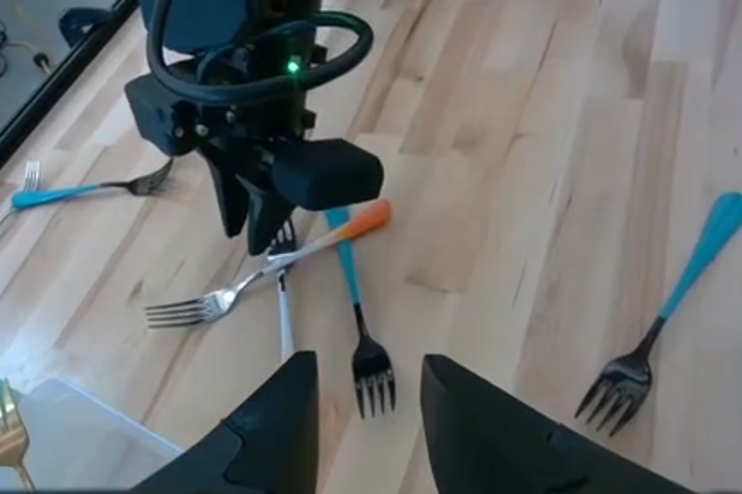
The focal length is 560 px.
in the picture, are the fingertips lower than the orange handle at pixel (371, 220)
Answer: yes
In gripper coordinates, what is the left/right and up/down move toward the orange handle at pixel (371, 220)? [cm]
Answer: right by 2.8 / down by 4.9
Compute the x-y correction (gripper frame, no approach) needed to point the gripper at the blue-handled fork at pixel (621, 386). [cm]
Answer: right by 16.2 / down by 11.1
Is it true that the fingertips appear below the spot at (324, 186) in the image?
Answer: yes
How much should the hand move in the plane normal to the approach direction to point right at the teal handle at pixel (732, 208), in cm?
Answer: right by 25.8 / down by 2.3
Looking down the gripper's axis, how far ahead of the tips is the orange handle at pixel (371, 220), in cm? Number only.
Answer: 32.6
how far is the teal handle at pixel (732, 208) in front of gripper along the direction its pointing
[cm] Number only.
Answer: 25.7
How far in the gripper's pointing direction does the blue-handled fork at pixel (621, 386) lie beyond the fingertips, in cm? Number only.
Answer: 18.1
